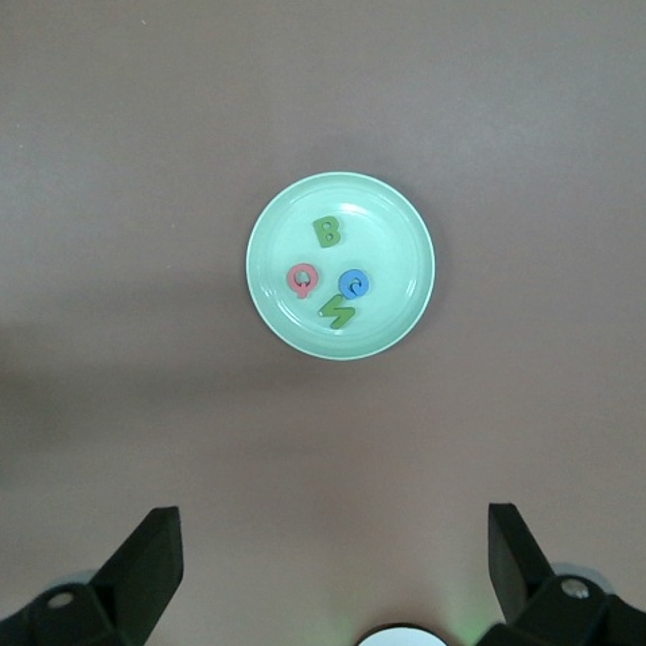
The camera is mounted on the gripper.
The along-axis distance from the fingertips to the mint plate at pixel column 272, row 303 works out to 41.2 centimetres.
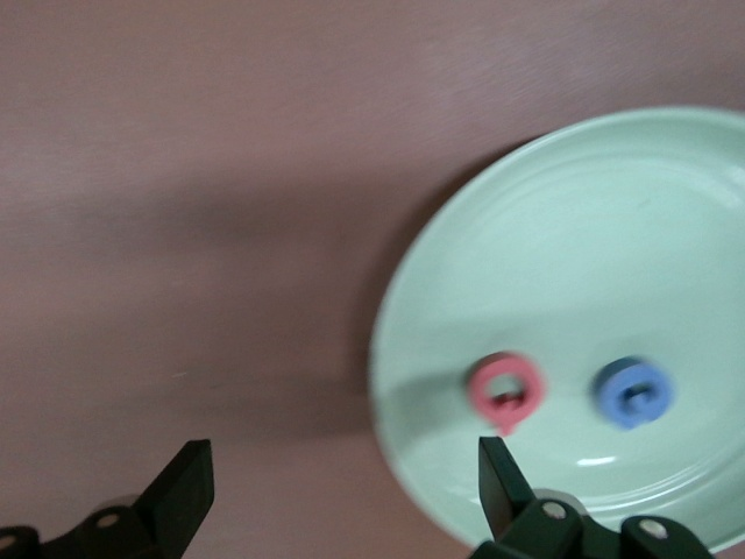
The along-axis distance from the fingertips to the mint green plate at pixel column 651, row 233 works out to 2.6 centimetres.
